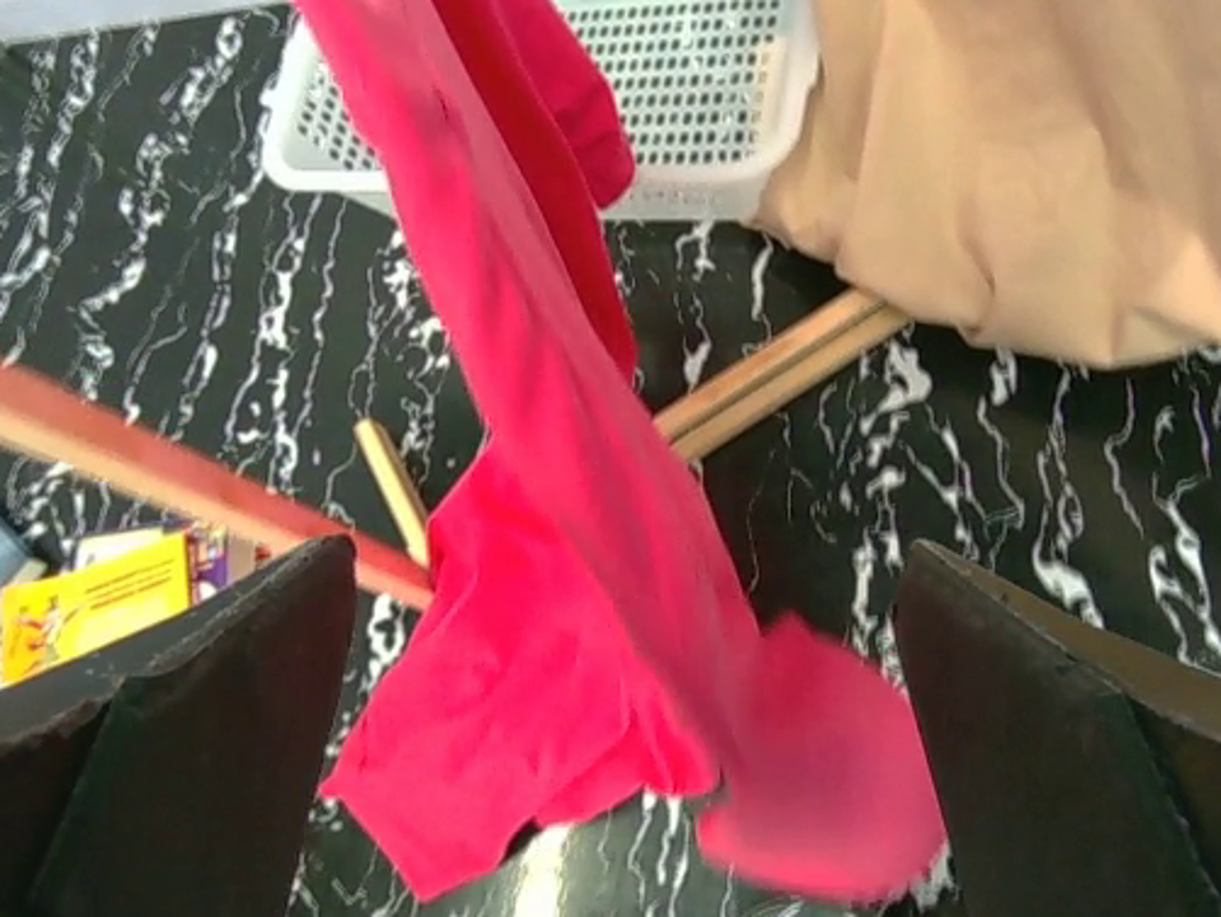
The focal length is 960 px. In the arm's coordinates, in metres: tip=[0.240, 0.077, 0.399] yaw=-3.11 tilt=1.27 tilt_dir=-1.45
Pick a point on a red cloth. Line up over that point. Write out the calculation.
Red cloth: pixel (584, 665)
Spot straight below the gripper: (841, 739)
Offset right in the picture ≈ -0.129 m
Offset up in the picture ≈ 0.040 m
Picture right, in the arm's axes = (cos(yaw), sin(yaw)) = (cos(-3.11), sin(-3.11)) = (-1.000, -0.032)
Picture up, in the arm's axes = (-sin(yaw), cos(yaw)) = (0.032, -1.000)
Move = offset right × picture right + offset up × picture up = -0.129 × (-1.000, -0.032) + 0.040 × (0.032, -1.000) = (0.130, -0.036) m
Target = tip + move = (0.240, 0.077) + (0.130, -0.036) = (0.370, 0.041) m
Length of the move = √(0.130² + (-0.036)²) = 0.135 m
Lined up before the move (within 0.02 m)? 0.135 ≥ 0.02, so no
